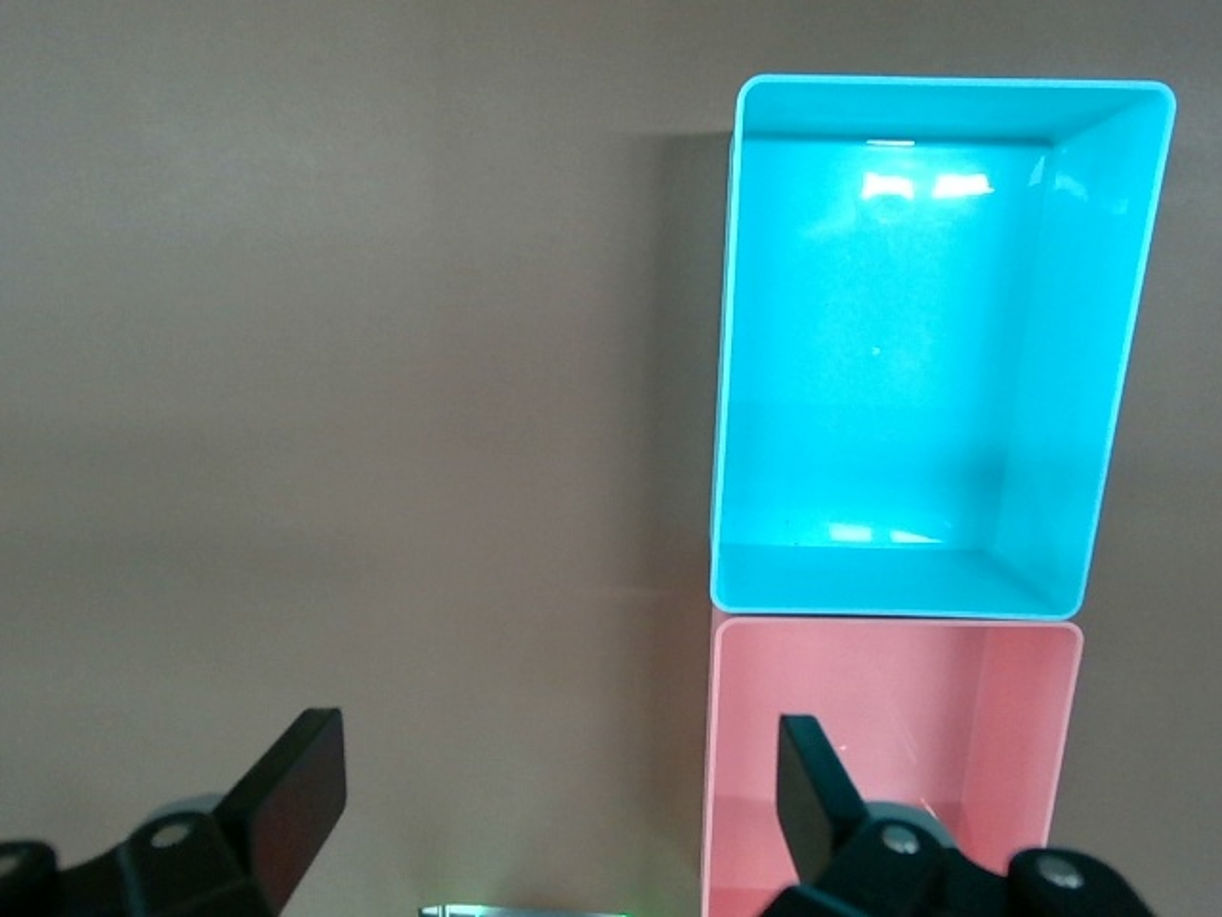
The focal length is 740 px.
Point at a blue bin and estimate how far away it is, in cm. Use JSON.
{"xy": [940, 239], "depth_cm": 51.8}
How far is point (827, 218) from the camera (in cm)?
51.6
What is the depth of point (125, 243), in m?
0.53
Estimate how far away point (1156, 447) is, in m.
0.55
